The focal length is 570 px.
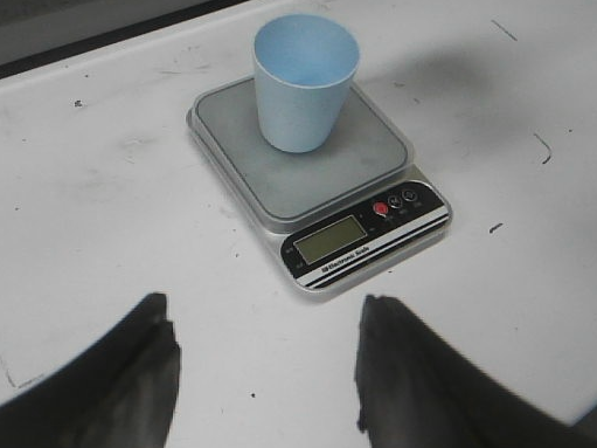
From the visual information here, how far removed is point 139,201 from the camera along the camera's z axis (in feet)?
1.479

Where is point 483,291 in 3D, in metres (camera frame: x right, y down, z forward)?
(0.138, 0.051, 0.440)

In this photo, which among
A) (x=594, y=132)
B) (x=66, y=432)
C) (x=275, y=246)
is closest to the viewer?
(x=66, y=432)

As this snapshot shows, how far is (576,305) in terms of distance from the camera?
0.443 metres

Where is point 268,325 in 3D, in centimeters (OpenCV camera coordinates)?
(-2.1, 7.1, 40.6)

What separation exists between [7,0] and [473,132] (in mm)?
414

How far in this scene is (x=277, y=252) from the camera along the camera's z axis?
41.7 cm

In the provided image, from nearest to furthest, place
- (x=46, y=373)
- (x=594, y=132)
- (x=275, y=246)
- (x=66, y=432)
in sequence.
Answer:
(x=66, y=432) → (x=46, y=373) → (x=275, y=246) → (x=594, y=132)

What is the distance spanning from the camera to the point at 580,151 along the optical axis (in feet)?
1.747

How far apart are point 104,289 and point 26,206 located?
98mm

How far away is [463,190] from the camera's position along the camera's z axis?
0.493 metres

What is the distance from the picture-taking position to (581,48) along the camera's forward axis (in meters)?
0.616

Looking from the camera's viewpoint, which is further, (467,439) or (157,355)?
(157,355)

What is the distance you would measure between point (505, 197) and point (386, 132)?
0.385ft

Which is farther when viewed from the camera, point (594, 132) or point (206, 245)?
point (594, 132)

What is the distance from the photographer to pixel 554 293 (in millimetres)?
447

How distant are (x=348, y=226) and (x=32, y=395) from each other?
36.3cm

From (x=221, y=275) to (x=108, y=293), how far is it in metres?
0.081

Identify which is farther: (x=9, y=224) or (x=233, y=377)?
(x=9, y=224)

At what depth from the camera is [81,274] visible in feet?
1.349

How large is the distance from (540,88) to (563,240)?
7.02 inches

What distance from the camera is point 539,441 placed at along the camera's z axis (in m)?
0.073

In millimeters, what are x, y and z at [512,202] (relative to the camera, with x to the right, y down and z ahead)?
(179, -18, 491)
